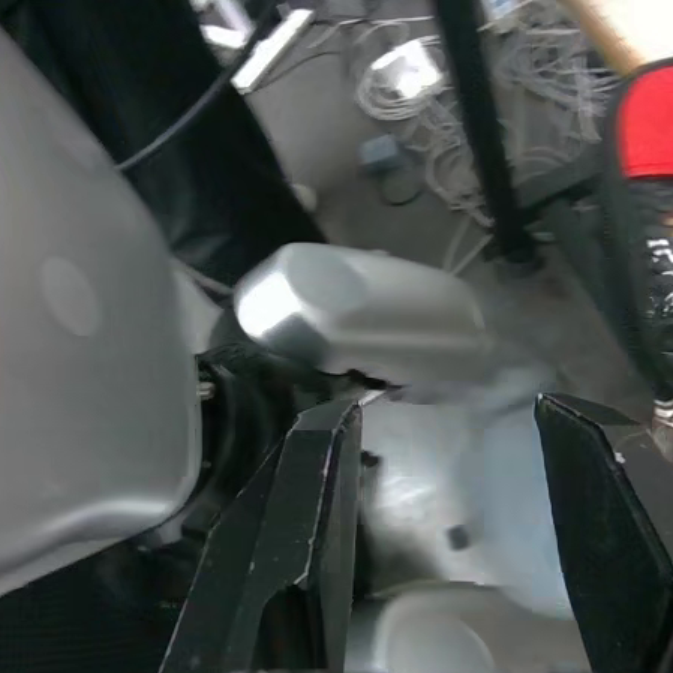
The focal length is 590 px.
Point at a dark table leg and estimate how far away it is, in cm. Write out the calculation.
Pixel: (487, 134)
Edges: (466, 138), (502, 129)
Size in pixels = √((502 − 466)² + (138 − 129)²) = 37 px
Actual size ≈ 6.2 cm
Distance from the camera = focal length × actual size ÷ size in pixels = 590 × 6.2 ÷ 37 = 98.9 cm
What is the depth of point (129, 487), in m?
0.16
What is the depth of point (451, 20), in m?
0.78
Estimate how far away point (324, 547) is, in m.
0.07
